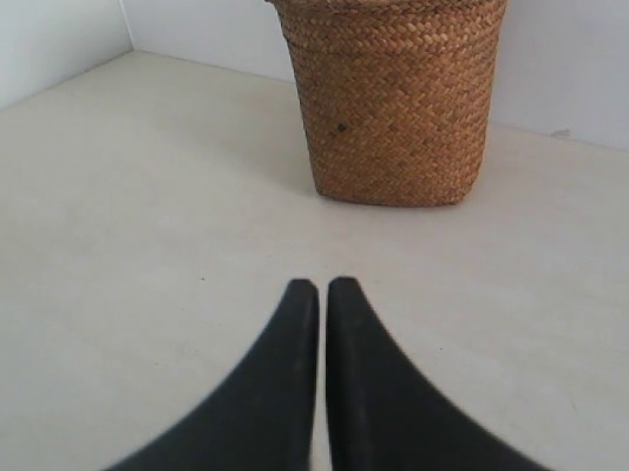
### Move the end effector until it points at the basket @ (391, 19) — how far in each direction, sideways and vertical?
right: 58 mm, up: 18 mm

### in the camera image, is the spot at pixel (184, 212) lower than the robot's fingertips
no

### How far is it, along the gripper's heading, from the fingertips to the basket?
391 mm

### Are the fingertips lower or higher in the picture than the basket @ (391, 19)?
lower

